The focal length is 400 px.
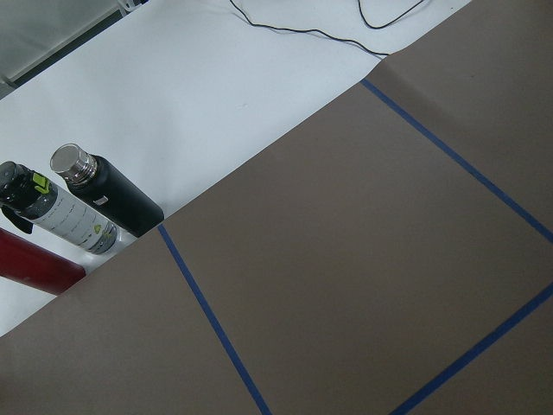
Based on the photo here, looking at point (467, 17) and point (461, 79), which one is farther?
point (467, 17)

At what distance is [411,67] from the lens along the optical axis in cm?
64.5

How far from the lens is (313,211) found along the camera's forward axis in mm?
578

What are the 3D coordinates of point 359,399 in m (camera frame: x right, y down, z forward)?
(0.095, 0.218, 0.462)

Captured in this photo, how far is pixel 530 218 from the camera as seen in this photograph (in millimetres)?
503

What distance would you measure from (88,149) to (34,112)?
22.7 cm

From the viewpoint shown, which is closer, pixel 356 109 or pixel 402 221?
pixel 402 221

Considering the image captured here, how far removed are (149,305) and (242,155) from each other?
0.34m

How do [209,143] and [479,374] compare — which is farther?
[209,143]

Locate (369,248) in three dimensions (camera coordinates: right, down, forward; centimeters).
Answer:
(12.3, 5.2, 53.6)

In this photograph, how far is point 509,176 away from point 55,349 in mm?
675

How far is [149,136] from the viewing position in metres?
0.86

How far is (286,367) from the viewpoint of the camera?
496mm

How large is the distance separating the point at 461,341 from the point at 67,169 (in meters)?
0.54

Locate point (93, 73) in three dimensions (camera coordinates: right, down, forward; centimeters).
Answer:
(-45.2, -33.8, 99.0)

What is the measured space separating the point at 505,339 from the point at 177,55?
0.86 metres

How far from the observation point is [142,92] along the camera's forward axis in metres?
0.92

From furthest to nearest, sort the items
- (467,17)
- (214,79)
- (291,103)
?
(214,79) > (291,103) > (467,17)

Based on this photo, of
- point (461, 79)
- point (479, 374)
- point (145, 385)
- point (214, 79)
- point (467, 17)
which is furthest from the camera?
point (214, 79)

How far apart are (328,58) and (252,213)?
42.3 centimetres

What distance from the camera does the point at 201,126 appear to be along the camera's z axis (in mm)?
834

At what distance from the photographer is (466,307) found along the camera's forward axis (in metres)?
0.48

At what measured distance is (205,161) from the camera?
794 millimetres
